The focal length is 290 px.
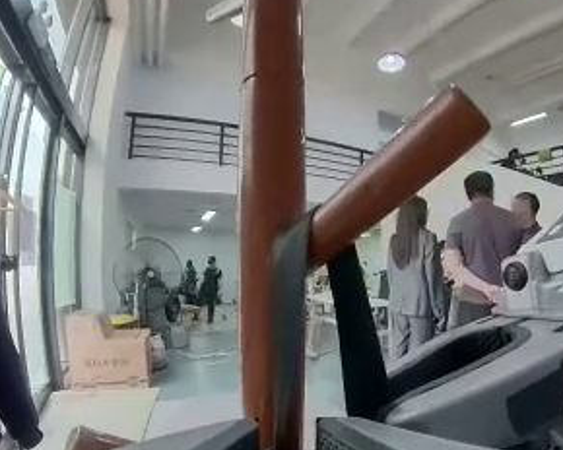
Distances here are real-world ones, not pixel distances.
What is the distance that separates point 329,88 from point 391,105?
1485mm

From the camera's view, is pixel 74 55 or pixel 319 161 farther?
pixel 319 161

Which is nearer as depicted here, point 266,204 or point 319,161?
point 266,204

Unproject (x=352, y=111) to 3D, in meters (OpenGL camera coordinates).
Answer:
(1.374, 2.260, -5.664)

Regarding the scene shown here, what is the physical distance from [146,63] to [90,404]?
5182 mm

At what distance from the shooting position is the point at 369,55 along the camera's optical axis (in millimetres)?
5916

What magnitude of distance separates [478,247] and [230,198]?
12.885 ft

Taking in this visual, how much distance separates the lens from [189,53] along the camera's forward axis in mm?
4863

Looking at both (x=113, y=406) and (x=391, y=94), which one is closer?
(x=113, y=406)

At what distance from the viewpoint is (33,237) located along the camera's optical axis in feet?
6.247

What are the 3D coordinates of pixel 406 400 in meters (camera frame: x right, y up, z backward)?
(0.050, -0.067, -0.095)

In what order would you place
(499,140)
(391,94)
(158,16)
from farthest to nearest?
(499,140) → (391,94) → (158,16)

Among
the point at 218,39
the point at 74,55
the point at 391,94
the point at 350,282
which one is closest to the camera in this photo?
the point at 350,282

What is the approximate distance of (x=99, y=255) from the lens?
307.7 centimetres

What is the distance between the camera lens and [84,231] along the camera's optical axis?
3.051m

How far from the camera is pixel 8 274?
1.404m

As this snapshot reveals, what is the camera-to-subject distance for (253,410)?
0.351ft

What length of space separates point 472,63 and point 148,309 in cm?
754.6

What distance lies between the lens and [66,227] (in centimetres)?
272.5

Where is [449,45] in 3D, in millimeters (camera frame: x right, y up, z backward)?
(3368, 3801, -5260)

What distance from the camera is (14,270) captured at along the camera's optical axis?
1467 mm

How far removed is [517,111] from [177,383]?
9.391m

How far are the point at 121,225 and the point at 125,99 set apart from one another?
1923mm
